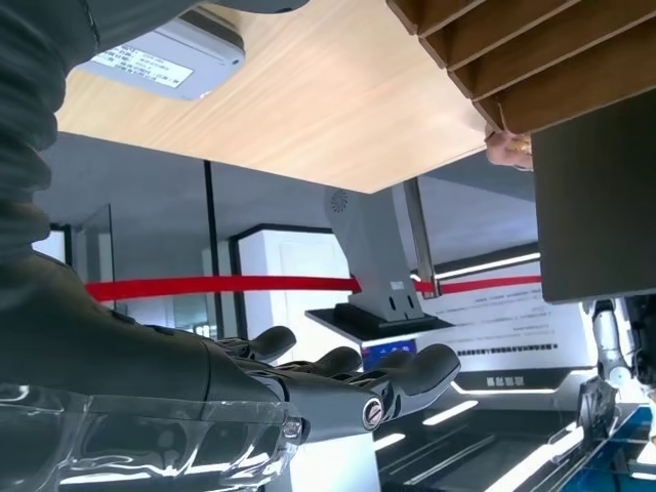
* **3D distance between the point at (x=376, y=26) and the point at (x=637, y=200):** 0.8 ft
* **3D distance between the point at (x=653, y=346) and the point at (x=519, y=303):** 17.2 ft
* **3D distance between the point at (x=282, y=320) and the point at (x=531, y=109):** 11.5 ft
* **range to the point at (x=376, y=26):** 1.2 ft
